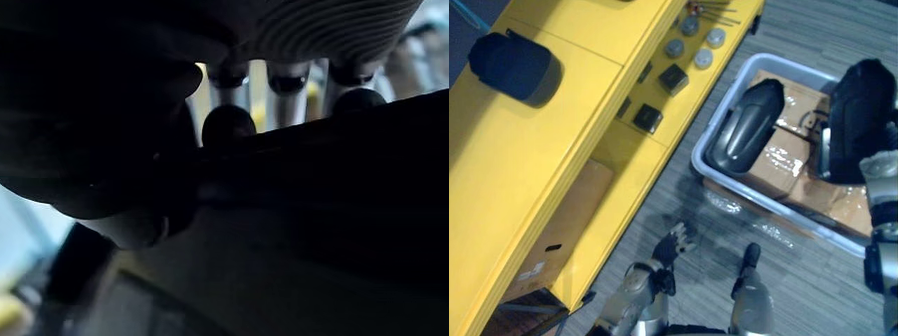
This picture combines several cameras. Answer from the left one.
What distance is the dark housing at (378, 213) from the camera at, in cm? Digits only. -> 6.6
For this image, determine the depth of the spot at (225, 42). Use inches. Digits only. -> 2.6
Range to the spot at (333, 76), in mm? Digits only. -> 118
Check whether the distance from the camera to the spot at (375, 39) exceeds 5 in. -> No
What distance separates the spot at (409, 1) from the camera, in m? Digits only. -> 0.062
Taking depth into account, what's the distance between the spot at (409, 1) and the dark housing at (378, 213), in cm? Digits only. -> 4.6
